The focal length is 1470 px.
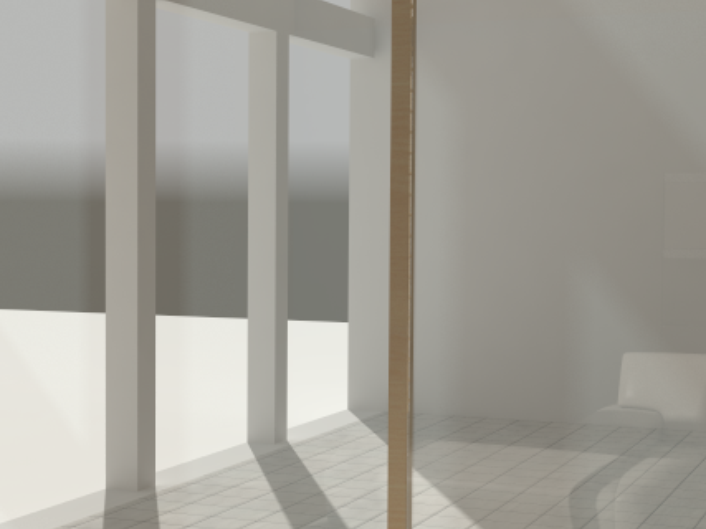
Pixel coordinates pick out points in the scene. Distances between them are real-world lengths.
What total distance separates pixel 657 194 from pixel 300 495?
1.19 m

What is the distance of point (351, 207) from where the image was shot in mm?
3710

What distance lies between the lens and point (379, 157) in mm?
3679

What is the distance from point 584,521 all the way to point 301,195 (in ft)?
3.52

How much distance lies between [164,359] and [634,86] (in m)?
1.43

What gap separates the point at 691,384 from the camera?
3.39 metres

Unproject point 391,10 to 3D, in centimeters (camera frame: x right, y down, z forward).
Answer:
(9, -63, 366)

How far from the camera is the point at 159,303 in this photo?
3.92 metres

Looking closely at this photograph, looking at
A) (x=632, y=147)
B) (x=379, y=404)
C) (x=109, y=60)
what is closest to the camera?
(x=632, y=147)

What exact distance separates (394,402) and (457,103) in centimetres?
75

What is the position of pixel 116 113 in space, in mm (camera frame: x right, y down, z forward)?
(-640, -409, 3951)

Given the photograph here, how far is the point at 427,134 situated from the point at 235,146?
54cm

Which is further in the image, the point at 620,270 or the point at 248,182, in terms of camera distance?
the point at 248,182

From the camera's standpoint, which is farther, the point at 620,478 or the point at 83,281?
the point at 83,281

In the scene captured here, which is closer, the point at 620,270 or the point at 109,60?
the point at 620,270

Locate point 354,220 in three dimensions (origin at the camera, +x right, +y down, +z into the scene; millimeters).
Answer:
(3, -111, 3709)

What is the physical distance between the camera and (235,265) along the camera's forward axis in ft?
12.6

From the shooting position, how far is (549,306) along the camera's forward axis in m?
3.51

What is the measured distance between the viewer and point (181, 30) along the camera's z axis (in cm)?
387

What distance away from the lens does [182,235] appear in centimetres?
389

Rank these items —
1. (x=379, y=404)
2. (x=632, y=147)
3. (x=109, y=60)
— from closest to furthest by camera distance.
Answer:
(x=632, y=147) < (x=379, y=404) < (x=109, y=60)

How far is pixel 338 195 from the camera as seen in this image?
3.72 meters

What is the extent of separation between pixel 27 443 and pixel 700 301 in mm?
1898
